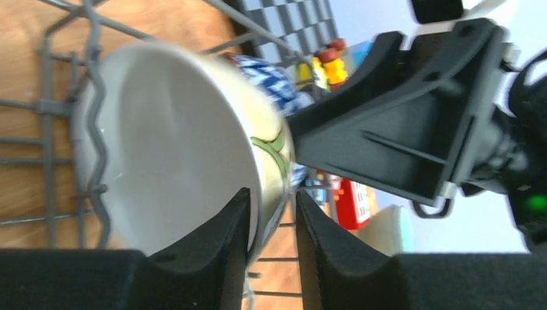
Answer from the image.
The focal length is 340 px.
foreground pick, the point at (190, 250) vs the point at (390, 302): The point at (390, 302).
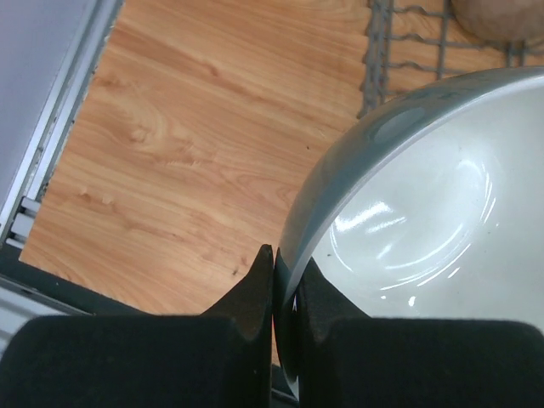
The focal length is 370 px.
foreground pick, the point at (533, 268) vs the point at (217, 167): The point at (533, 268).
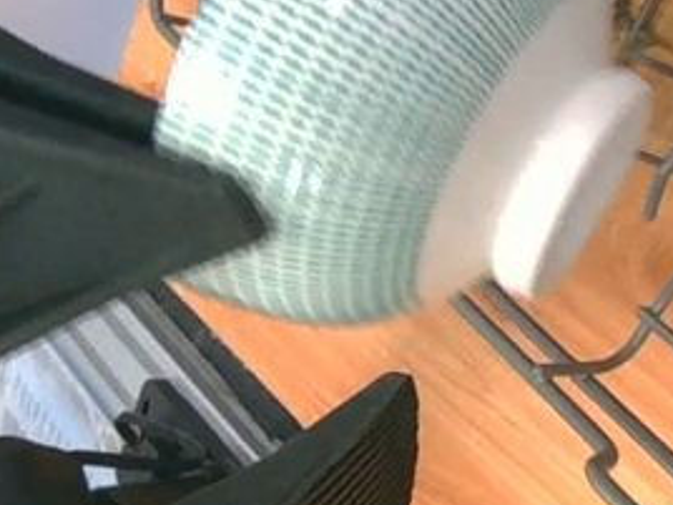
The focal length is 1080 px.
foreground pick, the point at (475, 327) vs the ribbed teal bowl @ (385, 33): The ribbed teal bowl @ (385, 33).
